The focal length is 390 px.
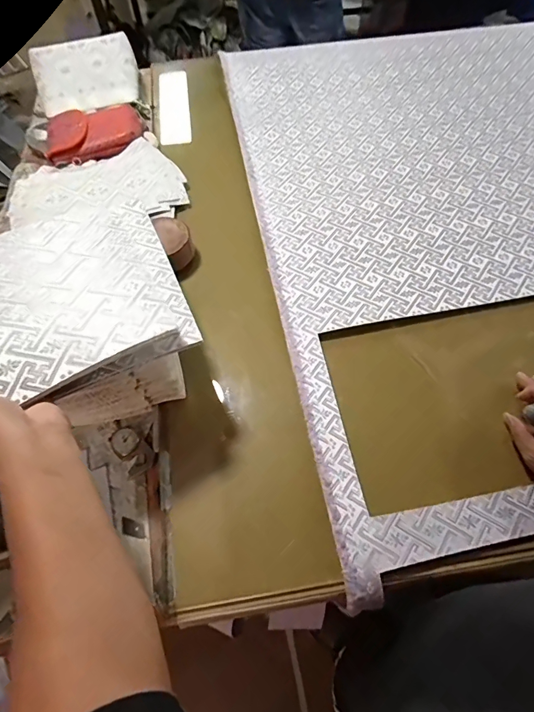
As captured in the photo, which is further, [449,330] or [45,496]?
[449,330]

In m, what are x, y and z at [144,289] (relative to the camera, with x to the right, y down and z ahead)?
(-0.135, -0.073, 0.432)

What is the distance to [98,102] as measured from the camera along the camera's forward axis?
0.877 meters

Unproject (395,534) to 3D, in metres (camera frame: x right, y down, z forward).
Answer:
(0.152, 0.210, 0.460)

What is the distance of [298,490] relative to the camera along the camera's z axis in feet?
1.982

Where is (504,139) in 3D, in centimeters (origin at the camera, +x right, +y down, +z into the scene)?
(49.2, -44.9, 81.0)

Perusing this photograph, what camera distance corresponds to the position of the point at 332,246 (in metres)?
0.681

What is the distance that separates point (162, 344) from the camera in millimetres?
421

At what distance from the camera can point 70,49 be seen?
86.4cm

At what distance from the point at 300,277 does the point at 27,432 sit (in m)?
0.460

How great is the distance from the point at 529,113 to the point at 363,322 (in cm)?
68.5

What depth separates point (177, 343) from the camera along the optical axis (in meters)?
0.433

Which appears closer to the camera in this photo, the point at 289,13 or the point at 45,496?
the point at 45,496

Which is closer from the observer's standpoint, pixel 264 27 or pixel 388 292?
pixel 388 292

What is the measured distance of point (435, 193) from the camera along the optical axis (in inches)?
29.29

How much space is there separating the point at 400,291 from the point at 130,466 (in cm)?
48.8

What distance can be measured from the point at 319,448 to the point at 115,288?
12.52 inches

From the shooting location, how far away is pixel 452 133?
2.747ft

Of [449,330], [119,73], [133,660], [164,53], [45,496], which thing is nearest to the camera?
[133,660]

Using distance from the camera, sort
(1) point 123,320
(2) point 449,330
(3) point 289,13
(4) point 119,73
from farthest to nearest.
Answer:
(3) point 289,13 > (4) point 119,73 > (2) point 449,330 > (1) point 123,320

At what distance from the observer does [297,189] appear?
2.481ft

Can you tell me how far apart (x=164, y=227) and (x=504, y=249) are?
58.4cm

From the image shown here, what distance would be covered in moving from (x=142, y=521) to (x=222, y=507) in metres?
0.120
